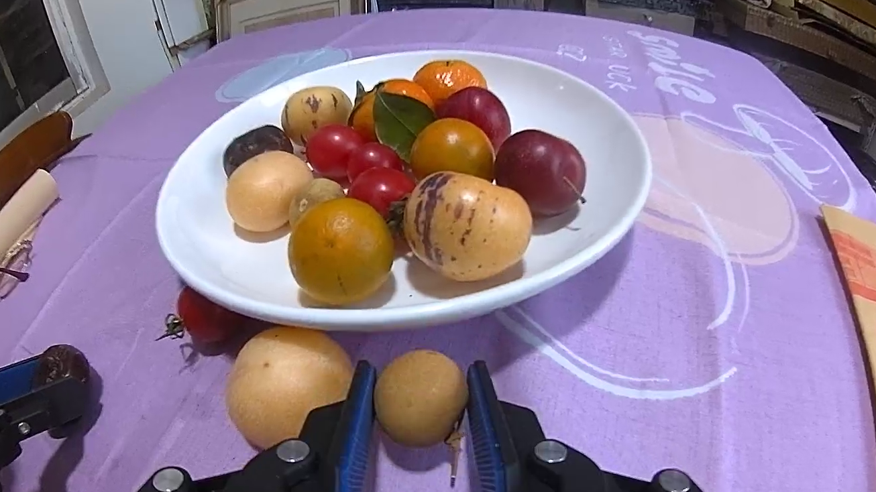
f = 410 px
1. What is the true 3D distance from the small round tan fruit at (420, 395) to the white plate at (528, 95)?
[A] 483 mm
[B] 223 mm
[B] 223 mm
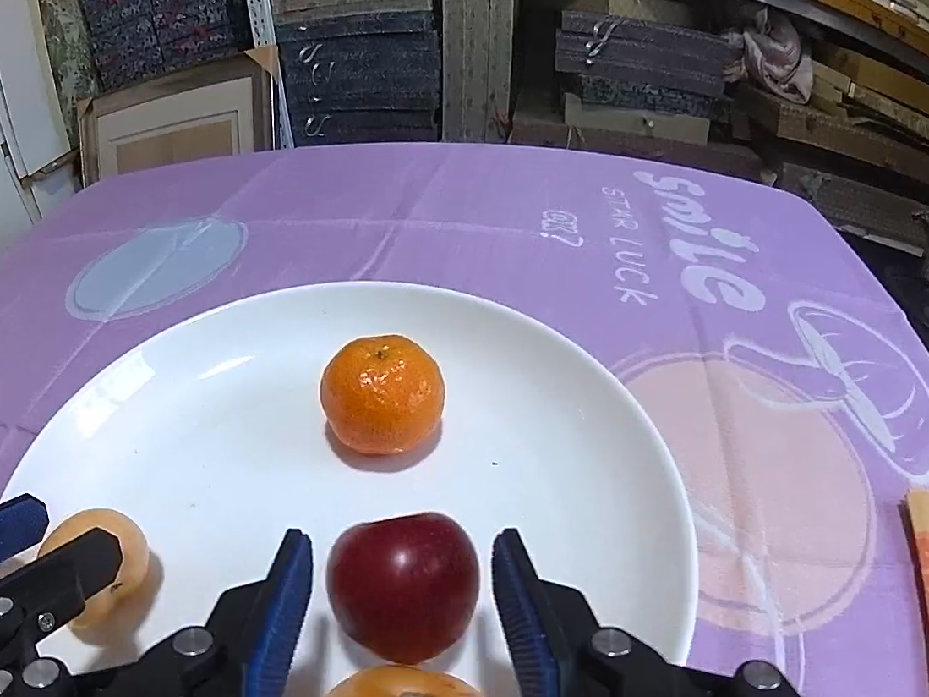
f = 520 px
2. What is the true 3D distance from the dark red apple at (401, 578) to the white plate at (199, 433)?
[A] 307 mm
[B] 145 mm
[B] 145 mm
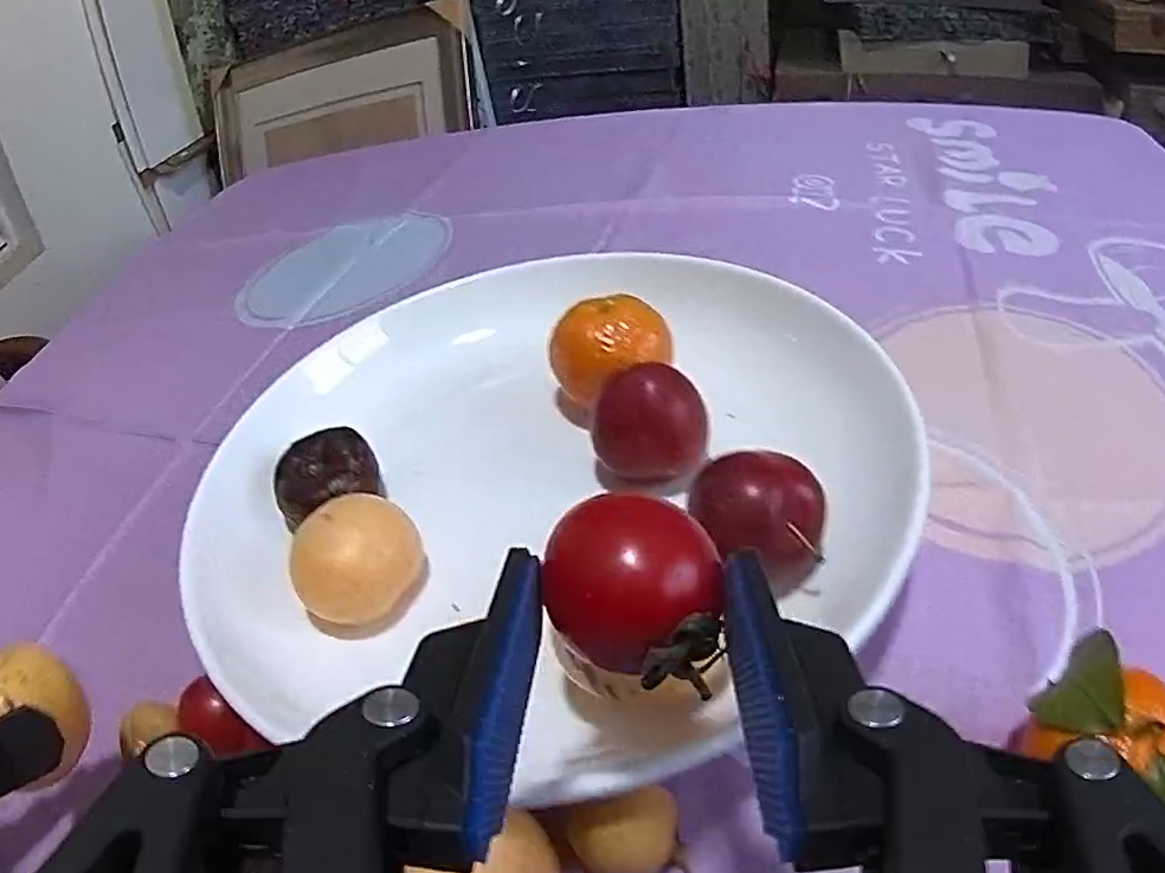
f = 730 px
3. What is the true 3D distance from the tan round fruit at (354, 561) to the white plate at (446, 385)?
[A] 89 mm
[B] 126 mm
[B] 126 mm
